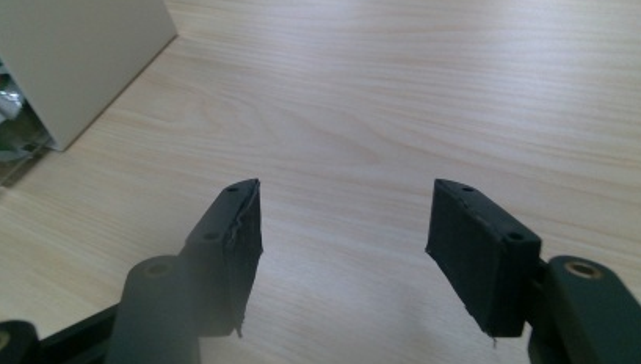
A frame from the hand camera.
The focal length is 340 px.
Operator: Using depth, how far is point (132, 18) from point (439, 356)?
Robot: 264 millimetres.
Operator: How far away does point (155, 66) sit from the point where this was shot?
Robot: 247 millimetres.
Operator: Depth check: is point (24, 74) in front of point (217, 353) from the camera's point of view? Yes or no?
Robot: No.
Operator: Of point (439, 356) and point (326, 253), which lies nearer to the camera?
Robot: Point (439, 356).
Operator: What's the camera's distance to point (132, 18)?
Robot: 226 millimetres.
Operator: what is distance of point (458, 334) to the camera
Robot: 130 millimetres.
Operator: I need the actual distance from point (155, 66) to point (24, 74), not the on-screen one.
Robot: 85 millimetres.
